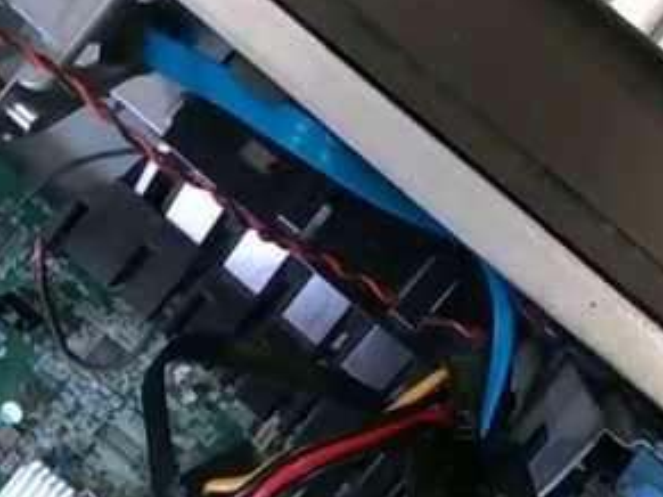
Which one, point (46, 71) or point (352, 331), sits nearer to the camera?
point (46, 71)

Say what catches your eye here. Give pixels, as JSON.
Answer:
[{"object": "flat blue cable", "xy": [308, 153]}]

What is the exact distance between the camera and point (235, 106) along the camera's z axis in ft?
0.564

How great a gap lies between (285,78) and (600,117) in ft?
0.180

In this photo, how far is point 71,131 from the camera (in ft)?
1.105

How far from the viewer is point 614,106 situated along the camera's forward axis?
0.149m

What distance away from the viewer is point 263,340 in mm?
244

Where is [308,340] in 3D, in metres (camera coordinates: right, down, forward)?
(-0.006, 0.024, 0.240)

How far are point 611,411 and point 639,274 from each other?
3.8 cm

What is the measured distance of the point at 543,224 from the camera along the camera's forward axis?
0.504ft

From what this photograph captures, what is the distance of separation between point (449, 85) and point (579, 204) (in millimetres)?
30

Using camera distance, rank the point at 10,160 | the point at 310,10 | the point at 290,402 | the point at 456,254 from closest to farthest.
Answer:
the point at 310,10
the point at 456,254
the point at 290,402
the point at 10,160

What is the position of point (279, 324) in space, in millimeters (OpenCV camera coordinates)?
(-14, 20, 242)

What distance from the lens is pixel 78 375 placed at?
33.4cm

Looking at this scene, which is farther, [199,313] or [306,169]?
[199,313]

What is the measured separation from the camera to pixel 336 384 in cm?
23.9

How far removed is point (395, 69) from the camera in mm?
155
